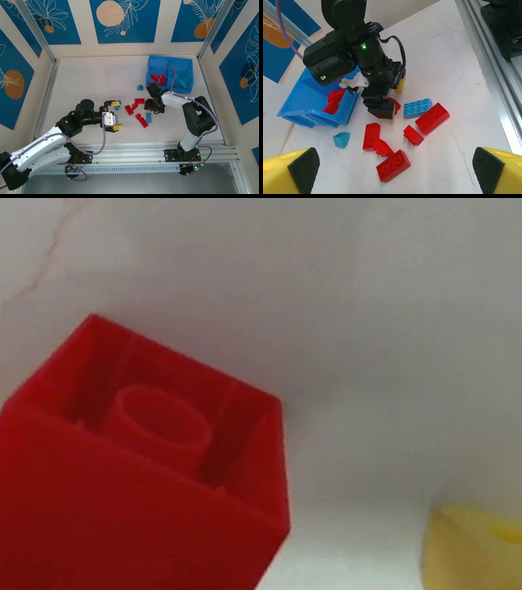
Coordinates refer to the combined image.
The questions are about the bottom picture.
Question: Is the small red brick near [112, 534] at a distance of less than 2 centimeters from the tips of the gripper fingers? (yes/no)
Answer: no

